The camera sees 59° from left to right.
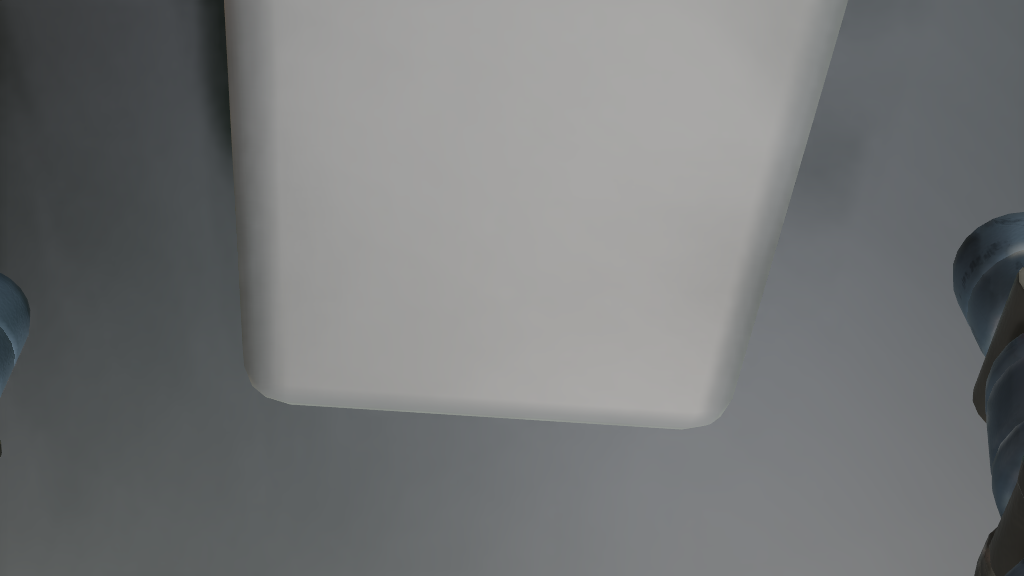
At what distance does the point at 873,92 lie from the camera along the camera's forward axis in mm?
164

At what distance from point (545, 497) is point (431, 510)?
27 mm

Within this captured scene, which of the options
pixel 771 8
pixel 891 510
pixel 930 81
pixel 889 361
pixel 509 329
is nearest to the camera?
pixel 771 8

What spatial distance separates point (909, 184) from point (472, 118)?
9.9cm

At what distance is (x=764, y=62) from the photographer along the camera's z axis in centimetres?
11.5

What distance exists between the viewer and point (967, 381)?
0.653ft

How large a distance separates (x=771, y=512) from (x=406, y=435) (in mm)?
90

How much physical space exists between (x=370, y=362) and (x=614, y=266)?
0.129ft

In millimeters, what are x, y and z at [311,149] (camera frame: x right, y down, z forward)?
(-26, -18, 119)

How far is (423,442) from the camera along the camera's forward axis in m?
0.203

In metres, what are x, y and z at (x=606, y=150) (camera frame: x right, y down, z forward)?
(0.013, -0.018, 0.120)

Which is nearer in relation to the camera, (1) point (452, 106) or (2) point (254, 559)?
(1) point (452, 106)

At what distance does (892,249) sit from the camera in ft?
0.595

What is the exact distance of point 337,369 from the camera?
137 mm

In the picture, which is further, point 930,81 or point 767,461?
point 767,461

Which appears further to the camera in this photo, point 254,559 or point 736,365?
point 254,559

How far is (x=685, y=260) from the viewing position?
0.129 metres

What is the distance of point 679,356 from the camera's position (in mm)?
138

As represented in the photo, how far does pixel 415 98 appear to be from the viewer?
116 millimetres

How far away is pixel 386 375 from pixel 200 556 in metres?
0.112

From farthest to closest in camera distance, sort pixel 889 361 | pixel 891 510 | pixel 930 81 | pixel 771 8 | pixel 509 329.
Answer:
pixel 891 510 > pixel 889 361 > pixel 930 81 > pixel 509 329 > pixel 771 8

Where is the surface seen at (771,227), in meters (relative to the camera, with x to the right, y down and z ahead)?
(0.037, -0.009, 0.128)

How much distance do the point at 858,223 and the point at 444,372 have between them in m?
0.092
